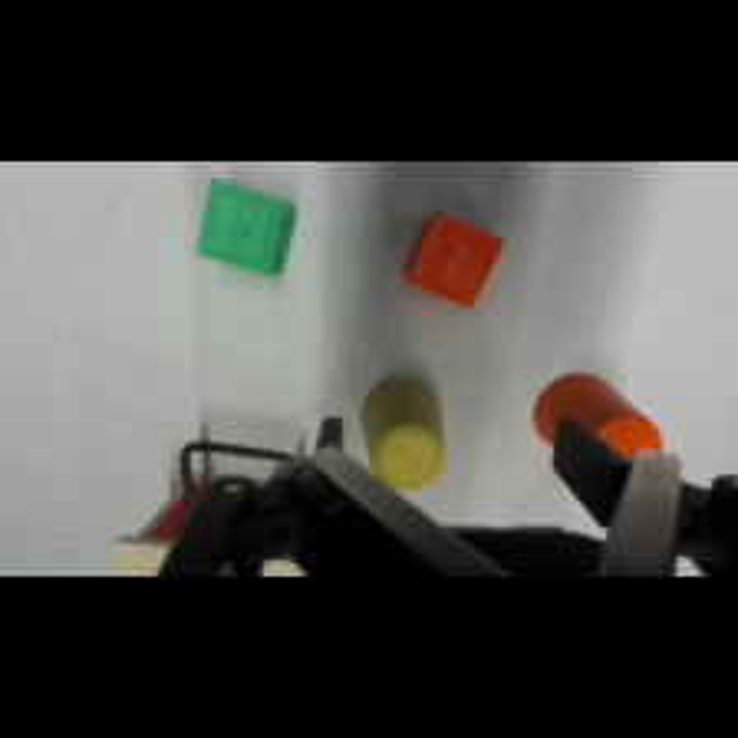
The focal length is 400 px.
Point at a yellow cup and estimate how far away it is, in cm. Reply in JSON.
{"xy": [400, 420], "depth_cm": 30.7}
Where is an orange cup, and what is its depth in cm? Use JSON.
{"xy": [584, 397], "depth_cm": 33.6}
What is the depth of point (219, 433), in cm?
39.1
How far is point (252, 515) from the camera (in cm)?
9.9
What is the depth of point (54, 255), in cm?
35.1
